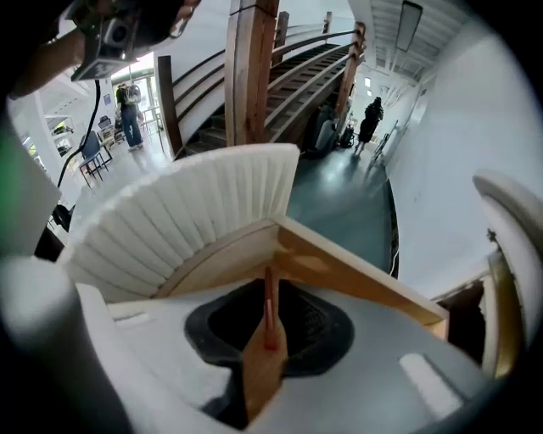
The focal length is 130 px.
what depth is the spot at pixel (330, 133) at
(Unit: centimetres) 167.7 centimetres.
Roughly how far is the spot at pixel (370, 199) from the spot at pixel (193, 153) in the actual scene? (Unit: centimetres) 242.5 centimetres.
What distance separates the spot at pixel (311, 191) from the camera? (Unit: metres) 1.394 metres.
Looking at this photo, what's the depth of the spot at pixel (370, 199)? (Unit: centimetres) 144.5 centimetres.
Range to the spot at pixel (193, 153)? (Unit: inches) 56.5 inches.
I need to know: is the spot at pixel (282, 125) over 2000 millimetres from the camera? No.
